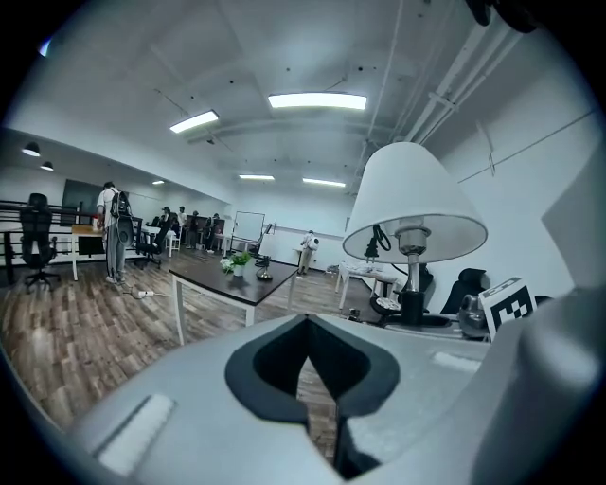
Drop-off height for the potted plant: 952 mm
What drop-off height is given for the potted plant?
952 mm
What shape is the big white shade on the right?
It is a cone with its narrow top cut off, wider at the bottom.
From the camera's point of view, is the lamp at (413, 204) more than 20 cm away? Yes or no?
no
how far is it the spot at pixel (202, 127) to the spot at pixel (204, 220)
318 cm
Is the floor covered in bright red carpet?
No, it looks like wood planks.
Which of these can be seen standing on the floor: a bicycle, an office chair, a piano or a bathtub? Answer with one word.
Chair
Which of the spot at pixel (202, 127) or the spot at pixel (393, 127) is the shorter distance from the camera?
the spot at pixel (393, 127)
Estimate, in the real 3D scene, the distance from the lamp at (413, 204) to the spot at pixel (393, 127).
286 cm
